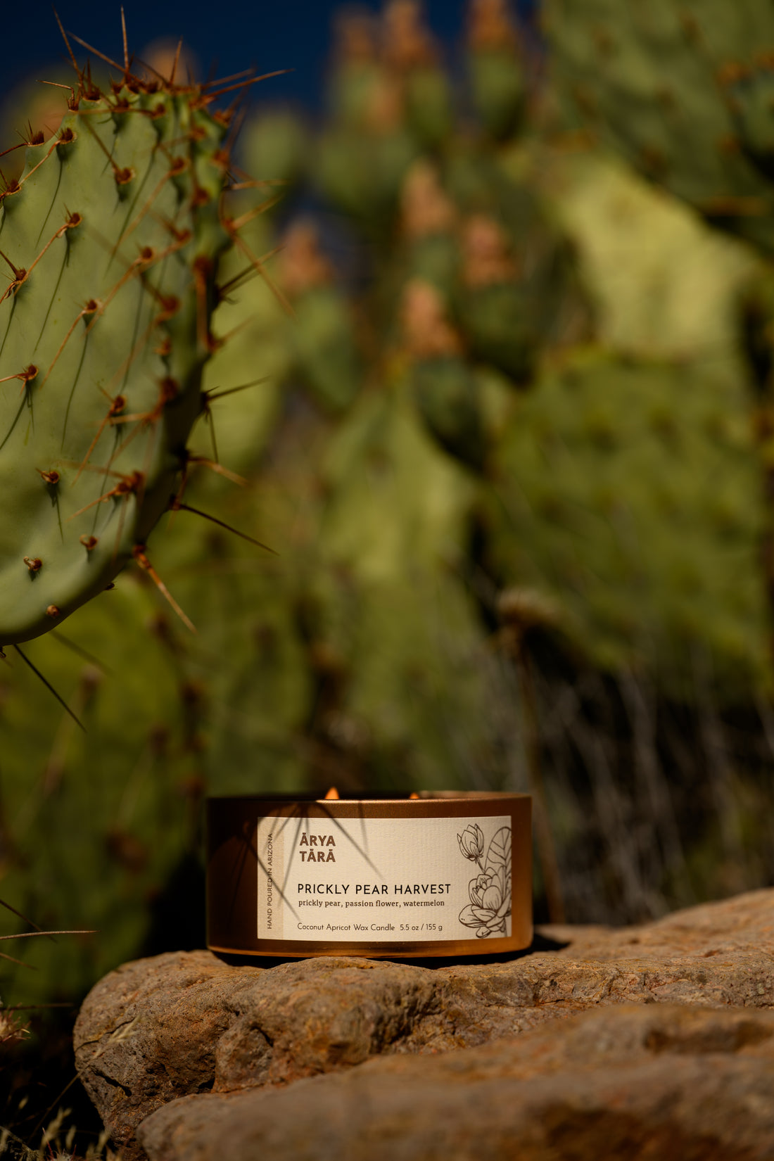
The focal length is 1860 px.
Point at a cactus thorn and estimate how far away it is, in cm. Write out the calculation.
Pixel: (219, 523)
Endpoints: (169, 499), (278, 554)
Span in pixels = √((278 - 169)² + (554 - 499)²) = 122 px
True span ≈ 3.0 cm
Depth = focal length × true span / span in pixels = 1860 × 3.0 / 122 = 45.7 cm
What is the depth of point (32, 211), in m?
0.469
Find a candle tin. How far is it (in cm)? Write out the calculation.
Pixel: (369, 874)
Endpoints: (207, 877), (529, 872)
Span in pixels = √((529 - 207)² + (877 - 872)²) = 322 px
True span ≈ 8.2 cm
Depth = focal length × true span / span in pixels = 1860 × 8.2 / 322 = 47.4 cm
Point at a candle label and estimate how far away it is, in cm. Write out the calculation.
Pixel: (383, 878)
Endpoints: (257, 880), (509, 878)
Span in pixels = √((509 - 257)² + (880 - 878)²) = 252 px
True span ≈ 6.4 cm
Depth = focal length × true span / span in pixels = 1860 × 6.4 / 252 = 47.2 cm
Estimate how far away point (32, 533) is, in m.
0.464
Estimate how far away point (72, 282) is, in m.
0.458
